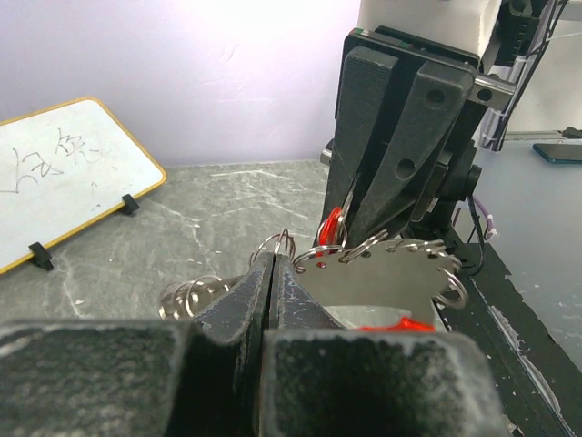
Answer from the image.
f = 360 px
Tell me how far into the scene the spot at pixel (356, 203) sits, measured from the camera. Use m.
That's 0.177 m.
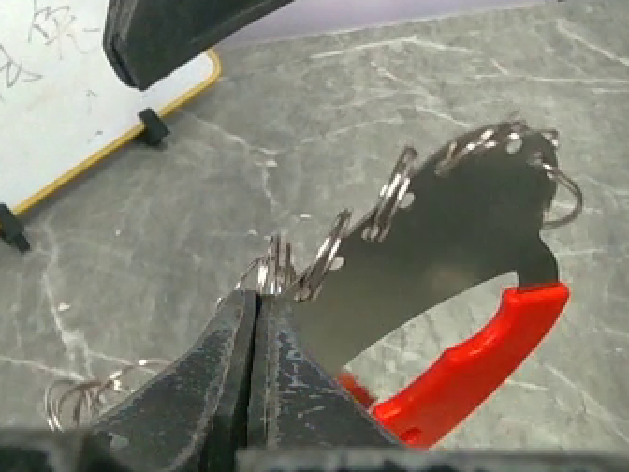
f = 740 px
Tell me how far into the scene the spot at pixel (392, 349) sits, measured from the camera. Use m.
That's 0.436 m.
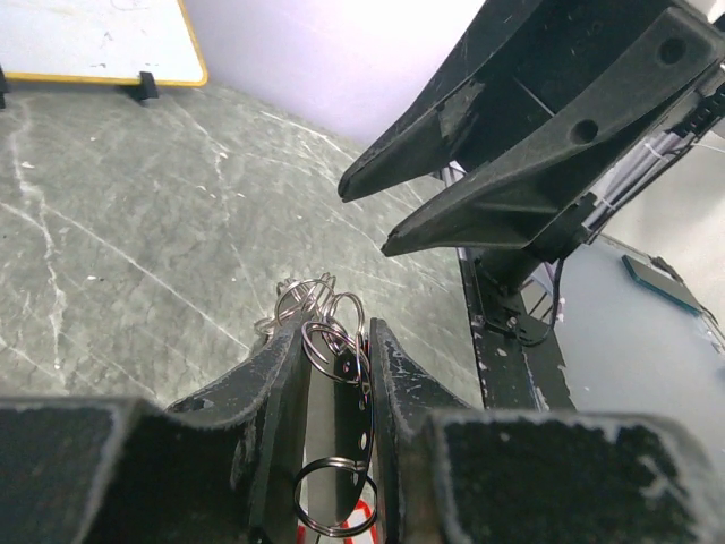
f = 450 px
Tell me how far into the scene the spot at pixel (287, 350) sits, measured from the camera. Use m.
That's 0.109 m.
